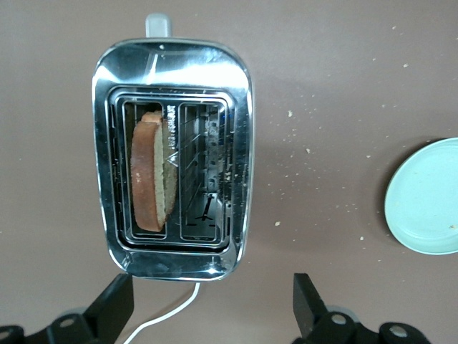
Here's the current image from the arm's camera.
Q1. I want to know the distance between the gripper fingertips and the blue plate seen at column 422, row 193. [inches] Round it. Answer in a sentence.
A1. The distance separating the blue plate from the fingertips is 17 inches.

